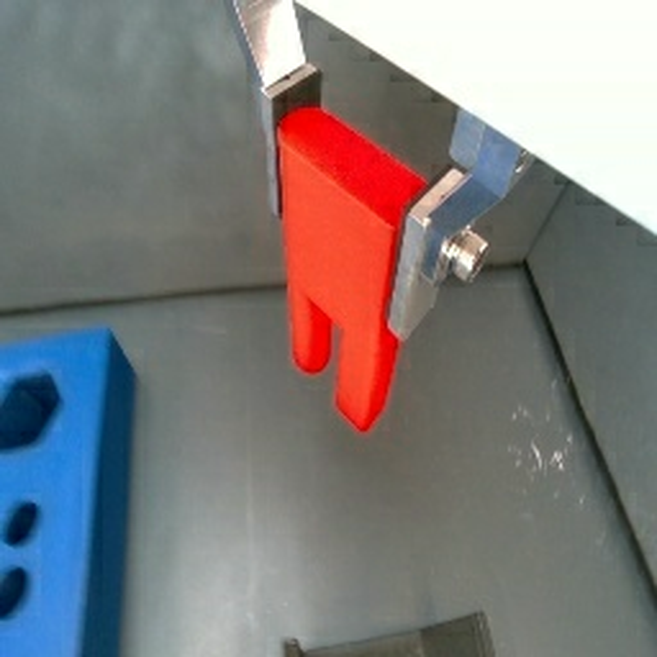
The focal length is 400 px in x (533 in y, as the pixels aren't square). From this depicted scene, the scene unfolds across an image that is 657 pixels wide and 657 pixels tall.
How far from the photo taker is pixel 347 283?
140 millimetres

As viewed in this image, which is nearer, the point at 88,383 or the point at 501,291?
the point at 88,383

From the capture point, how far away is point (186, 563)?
0.848 ft

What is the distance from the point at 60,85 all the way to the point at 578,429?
0.441 meters

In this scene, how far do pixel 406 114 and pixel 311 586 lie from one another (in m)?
0.276

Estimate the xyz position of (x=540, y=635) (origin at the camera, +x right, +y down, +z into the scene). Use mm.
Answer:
(134, 139, 243)

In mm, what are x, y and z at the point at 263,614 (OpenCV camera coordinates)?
(-36, 131, 246)

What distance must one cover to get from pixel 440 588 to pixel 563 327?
0.613 ft

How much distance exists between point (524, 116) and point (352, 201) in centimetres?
5.7

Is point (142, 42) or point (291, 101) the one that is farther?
point (142, 42)

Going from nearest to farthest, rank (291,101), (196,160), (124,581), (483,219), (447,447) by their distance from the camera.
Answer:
(291,101) → (124,581) → (447,447) → (196,160) → (483,219)

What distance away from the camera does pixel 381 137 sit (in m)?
0.330

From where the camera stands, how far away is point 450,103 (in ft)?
1.076

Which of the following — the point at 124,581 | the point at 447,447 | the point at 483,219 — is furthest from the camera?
the point at 483,219

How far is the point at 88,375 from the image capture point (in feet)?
0.850

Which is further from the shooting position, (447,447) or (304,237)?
(447,447)

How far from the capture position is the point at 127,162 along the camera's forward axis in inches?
12.56

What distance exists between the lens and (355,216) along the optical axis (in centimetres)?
12.1

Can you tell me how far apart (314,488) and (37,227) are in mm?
272

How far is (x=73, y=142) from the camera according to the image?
0.313 metres

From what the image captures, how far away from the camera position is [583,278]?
0.321 metres

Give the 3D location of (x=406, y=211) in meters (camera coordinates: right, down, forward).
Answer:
(0.023, -0.024, 0.107)

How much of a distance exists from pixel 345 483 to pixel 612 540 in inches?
7.10
